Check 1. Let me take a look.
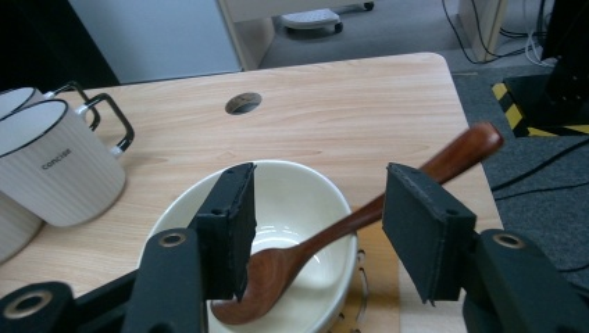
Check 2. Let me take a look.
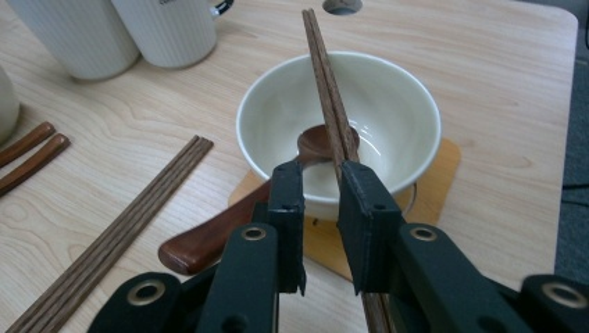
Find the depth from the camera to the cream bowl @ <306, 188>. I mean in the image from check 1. 19.4 cm
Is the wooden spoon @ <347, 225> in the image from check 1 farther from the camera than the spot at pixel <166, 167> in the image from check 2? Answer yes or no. No
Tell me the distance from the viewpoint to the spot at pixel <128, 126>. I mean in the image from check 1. 33.5 cm
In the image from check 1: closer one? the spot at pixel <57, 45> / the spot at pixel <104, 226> The spot at pixel <104, 226>
